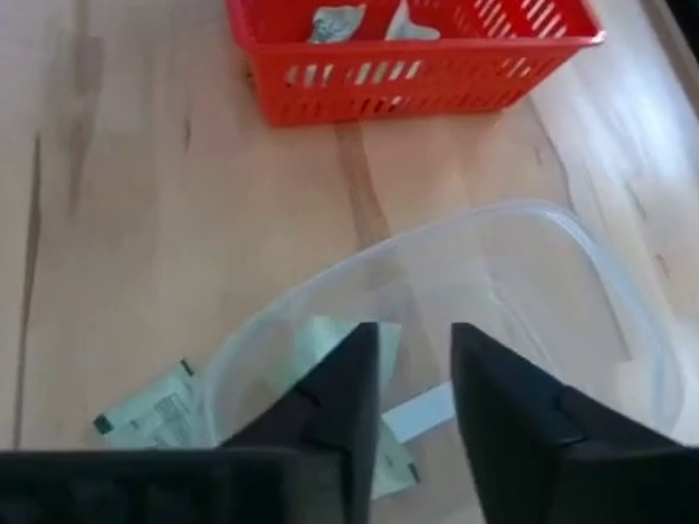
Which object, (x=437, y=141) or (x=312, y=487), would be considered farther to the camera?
(x=437, y=141)

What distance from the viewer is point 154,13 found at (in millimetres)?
237

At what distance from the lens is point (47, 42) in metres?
0.22

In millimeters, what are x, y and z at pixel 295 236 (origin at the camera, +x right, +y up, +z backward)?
(-21, 10, -204)

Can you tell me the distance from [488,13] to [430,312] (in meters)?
0.17

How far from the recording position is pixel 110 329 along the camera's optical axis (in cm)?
17.7

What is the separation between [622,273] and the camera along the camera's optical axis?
0.23 meters

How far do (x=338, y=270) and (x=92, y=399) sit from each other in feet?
0.31

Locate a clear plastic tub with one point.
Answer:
(537,290)

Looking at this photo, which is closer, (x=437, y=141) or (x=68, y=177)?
(x=68, y=177)

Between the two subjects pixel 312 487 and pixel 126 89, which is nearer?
pixel 312 487

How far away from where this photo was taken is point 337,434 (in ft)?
0.20

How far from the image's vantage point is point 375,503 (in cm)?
16.9

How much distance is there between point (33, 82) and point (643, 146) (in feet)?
0.95

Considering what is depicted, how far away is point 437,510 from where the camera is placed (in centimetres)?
17.1

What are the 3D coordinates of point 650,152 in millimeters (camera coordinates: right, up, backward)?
(161, 58, -261)

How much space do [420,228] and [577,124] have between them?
0.376 ft

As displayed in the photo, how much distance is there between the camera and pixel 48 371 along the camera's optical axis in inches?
6.64
